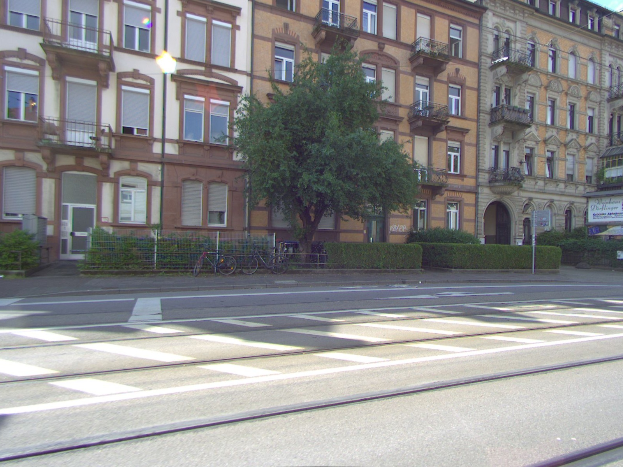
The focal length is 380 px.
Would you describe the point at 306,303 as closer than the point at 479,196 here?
Yes

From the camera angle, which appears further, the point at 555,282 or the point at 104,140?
the point at 104,140

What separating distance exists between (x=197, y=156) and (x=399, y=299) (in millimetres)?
12496

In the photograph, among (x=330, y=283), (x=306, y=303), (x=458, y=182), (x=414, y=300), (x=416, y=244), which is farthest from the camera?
(x=458, y=182)

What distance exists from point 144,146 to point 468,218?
19.2 meters

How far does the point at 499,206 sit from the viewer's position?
2698 cm

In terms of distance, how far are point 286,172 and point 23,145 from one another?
10.7 meters

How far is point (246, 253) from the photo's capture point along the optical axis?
14032 millimetres

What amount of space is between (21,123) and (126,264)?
7775 millimetres

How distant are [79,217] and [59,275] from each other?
5.57 m

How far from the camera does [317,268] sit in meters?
15.1

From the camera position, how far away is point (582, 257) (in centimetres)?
2382

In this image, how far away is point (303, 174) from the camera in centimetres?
1355

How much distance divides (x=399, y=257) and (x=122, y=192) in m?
12.5

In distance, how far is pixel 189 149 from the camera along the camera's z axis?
1796 centimetres

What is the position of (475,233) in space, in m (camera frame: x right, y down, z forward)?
(10.70, 0.01, 24.59)

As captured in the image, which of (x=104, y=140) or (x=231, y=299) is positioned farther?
(x=104, y=140)

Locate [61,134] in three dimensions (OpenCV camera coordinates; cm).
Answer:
(-1029, -393, 1619)

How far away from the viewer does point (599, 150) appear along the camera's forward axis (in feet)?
96.1

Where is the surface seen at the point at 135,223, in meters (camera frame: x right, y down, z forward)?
(-7.74, -0.40, 17.18)

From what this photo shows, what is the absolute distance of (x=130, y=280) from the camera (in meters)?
11.4

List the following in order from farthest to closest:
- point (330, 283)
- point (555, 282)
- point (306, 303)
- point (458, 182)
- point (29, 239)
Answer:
point (458, 182)
point (555, 282)
point (29, 239)
point (330, 283)
point (306, 303)

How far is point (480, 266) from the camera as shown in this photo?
696 inches
